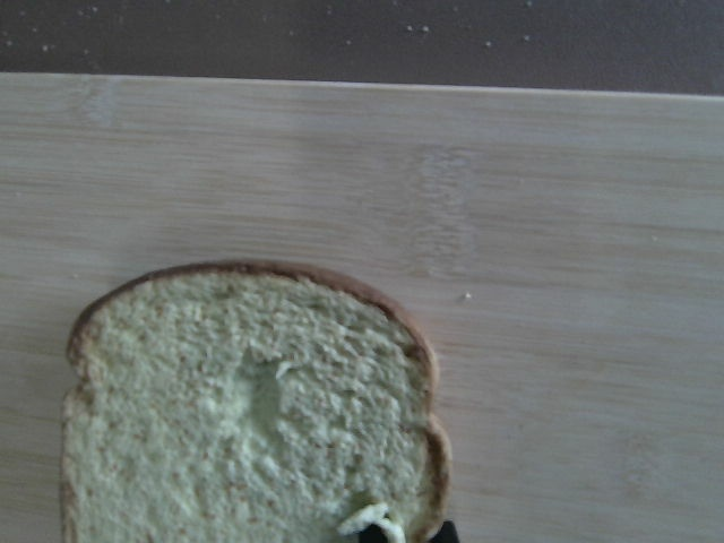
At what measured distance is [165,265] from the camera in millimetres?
173

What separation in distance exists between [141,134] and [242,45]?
44 millimetres

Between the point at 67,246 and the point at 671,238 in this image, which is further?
the point at 67,246

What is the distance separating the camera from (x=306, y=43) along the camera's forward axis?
0.555 feet

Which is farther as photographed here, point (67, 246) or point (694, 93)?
point (67, 246)

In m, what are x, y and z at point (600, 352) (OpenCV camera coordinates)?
(0.071, 0.025, 0.157)

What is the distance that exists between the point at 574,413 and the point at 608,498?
0.029m

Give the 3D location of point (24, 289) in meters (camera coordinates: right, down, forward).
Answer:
(-0.117, 0.007, 0.180)

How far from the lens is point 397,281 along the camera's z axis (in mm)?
163

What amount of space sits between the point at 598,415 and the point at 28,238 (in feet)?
0.639

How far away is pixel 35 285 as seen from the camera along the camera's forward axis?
180mm

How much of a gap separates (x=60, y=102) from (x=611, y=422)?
20.2cm

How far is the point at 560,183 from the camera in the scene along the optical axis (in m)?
0.153

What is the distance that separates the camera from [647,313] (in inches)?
6.04

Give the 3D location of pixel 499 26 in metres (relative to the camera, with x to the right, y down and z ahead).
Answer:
(0.042, -0.075, 0.160)

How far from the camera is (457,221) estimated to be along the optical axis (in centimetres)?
15.8

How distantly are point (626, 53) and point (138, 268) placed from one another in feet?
0.547

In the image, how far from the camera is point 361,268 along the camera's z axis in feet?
0.537

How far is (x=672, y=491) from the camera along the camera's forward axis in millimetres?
158
